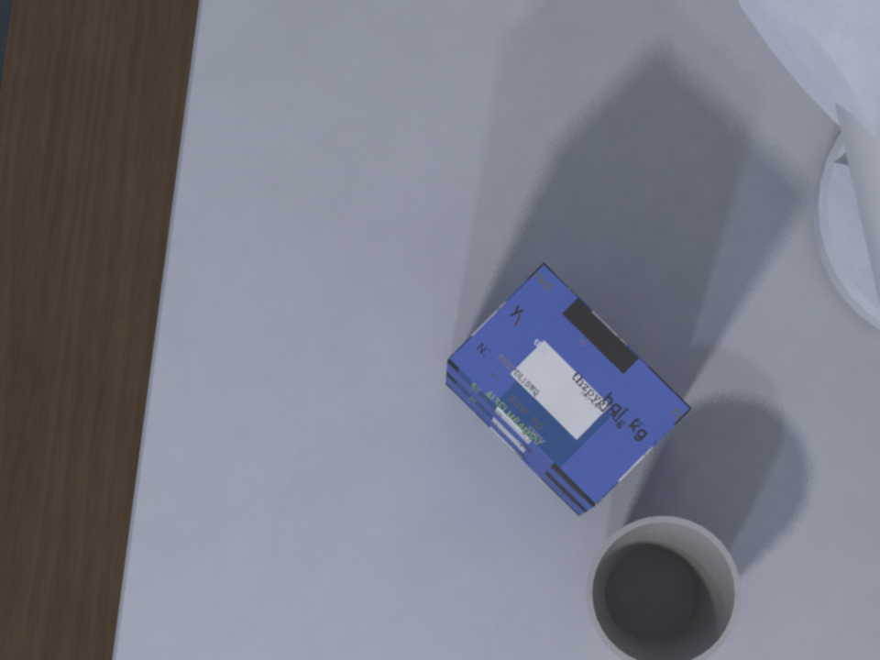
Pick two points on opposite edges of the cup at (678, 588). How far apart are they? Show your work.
Physical span ≈ 7.3 cm
Edges: (587, 588), (740, 588)
Apparent span = 740 − 587 = 153 px
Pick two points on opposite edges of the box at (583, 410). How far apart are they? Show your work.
Physical span ≈ 9.5 cm
Edges: (489, 317), (636, 463)
Apparent span = √((636 − 489)² + (463 − 317)²) = 207 px
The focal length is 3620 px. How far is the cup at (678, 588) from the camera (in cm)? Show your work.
Distance from the camera = focal length × physical span / apparent span = 3620 × 7.3 / 153 = 172.7 cm
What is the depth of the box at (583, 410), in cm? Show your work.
Distance from the camera = focal length × physical span / apparent span = 3620 × 9.5 / 207 = 166.1 cm
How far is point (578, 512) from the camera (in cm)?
180.5
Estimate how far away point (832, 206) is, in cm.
180.9
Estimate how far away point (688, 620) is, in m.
1.820
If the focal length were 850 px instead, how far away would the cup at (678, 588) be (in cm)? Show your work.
Distance from the camera = focal length × physical span / apparent span = 850 × 7.3 / 153 = 40.6 cm
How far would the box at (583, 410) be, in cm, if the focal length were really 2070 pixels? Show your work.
Distance from the camera = focal length × physical span / apparent span = 2070 × 9.5 / 207 = 95.0 cm
